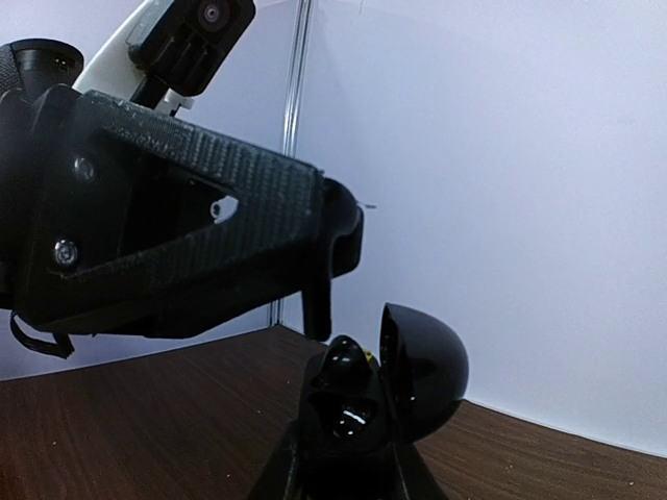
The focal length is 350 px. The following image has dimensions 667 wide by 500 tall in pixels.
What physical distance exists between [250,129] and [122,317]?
31.97 inches

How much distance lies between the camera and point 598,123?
44.9cm

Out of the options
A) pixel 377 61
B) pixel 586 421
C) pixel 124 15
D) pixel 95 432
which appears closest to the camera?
pixel 95 432

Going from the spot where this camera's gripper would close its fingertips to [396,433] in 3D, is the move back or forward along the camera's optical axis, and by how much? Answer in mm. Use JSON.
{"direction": "back", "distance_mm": 23}

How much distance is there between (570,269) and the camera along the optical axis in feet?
1.62

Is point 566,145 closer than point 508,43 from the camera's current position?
Yes

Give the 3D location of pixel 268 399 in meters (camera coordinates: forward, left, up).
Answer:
(0.546, 0.117, -0.253)

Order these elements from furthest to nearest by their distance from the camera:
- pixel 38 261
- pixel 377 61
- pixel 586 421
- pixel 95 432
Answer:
pixel 377 61 → pixel 586 421 → pixel 95 432 → pixel 38 261

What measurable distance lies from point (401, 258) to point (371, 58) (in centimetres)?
45.5

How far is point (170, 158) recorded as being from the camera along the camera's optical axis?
6.6cm

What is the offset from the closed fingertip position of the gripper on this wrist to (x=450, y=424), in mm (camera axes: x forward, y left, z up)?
(416, -181, -233)

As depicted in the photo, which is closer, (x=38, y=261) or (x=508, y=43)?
(x=38, y=261)

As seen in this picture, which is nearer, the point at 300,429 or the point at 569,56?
the point at 300,429

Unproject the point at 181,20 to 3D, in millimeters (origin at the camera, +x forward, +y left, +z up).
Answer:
(99, 56, 81)

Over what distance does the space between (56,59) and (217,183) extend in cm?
15.6

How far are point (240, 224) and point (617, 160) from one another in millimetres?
613

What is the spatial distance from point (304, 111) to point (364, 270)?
0.44m

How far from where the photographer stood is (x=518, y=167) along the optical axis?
0.55m

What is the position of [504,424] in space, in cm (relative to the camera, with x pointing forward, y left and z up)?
(50.4, -28.3, -30.0)

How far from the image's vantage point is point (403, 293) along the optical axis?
0.70 meters

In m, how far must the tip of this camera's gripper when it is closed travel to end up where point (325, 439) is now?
0.03

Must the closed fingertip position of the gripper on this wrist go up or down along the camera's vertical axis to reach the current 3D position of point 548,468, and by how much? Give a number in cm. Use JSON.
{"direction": "down", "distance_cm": 26.4}

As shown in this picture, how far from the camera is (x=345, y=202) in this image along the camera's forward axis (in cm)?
6.7

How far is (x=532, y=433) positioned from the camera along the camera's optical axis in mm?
468

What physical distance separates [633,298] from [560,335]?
0.14m

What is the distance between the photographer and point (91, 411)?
401 mm

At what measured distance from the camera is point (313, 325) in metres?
0.07
